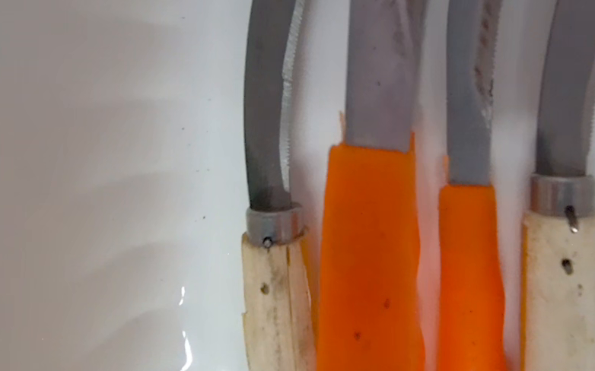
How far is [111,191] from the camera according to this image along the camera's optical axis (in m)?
0.158

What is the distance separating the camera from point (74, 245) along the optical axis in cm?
15.1

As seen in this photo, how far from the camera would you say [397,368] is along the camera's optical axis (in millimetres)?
88

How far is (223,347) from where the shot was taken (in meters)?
0.184

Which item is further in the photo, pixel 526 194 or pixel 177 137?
pixel 177 137

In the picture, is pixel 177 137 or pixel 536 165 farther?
pixel 177 137

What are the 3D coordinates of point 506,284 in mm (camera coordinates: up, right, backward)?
(-26, 61, -145)

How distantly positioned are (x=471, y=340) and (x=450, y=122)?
5.7 cm

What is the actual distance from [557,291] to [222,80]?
112mm

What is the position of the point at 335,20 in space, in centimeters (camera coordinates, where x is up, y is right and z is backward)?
(4.6, 1.2, -14.9)

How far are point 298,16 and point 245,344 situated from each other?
0.306 ft

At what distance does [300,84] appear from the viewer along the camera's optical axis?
0.156 meters

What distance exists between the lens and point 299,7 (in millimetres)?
147

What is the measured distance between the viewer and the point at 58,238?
14.7cm

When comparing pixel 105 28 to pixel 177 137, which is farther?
pixel 177 137

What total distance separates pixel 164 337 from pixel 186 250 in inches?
1.12

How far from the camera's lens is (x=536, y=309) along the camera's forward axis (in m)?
0.129
